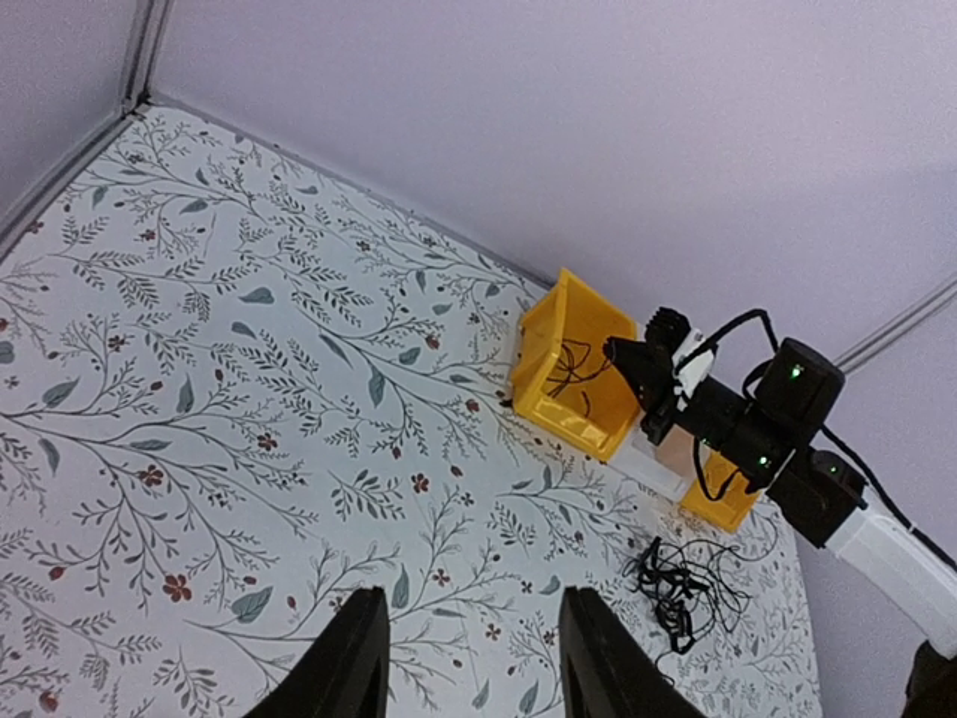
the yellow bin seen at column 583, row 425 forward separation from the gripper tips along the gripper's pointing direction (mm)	350
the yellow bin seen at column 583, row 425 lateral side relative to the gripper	right
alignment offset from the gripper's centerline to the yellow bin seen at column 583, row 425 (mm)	107 to the right, then 189 down
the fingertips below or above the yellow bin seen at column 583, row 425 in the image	below
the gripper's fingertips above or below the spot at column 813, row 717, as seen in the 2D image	above
